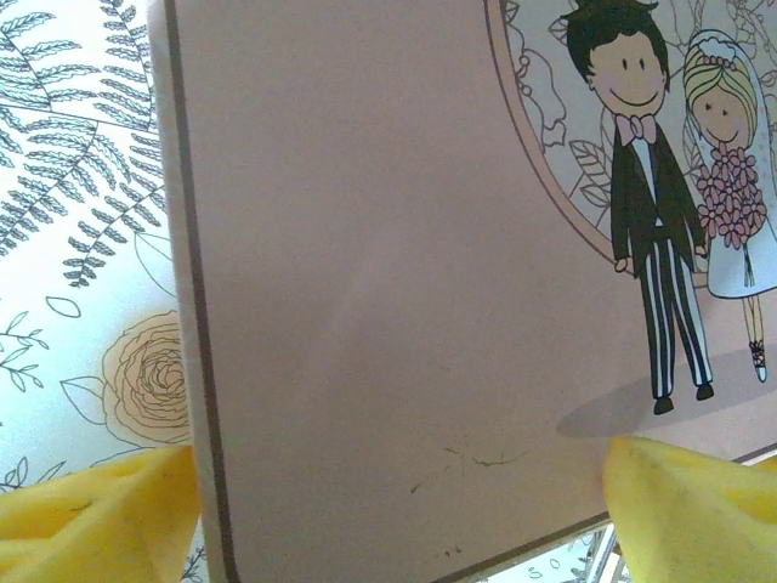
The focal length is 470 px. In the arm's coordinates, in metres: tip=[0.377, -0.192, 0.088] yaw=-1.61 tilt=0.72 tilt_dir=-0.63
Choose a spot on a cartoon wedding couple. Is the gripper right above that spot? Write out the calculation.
Cartoon wedding couple: pixel (654, 219)
Spot straight below the gripper: (401, 465)
Error right in the image: about 0.055 m
Error up in the image: about 0.051 m
Image right, in the arm's axes = (cos(yaw), sin(yaw)) = (cos(-1.61), sin(-1.61)) = (-0.039, -0.999)
Image up, in the arm's axes = (-sin(yaw), cos(yaw)) = (0.999, -0.039)
Move = error right * image right + error up * image up = 0.055 * (-0.039, -0.999) + 0.051 * (0.999, -0.039) = (0.049, -0.057) m
Goal = tip + move = (0.377, -0.192) + (0.049, -0.057) = (0.426, -0.249) m
Length of the move = sqrt(0.049^2 + (-0.057)^2) = 0.075 m
Lined up (within 0.02 m)? 0.075 >= 0.02, so no
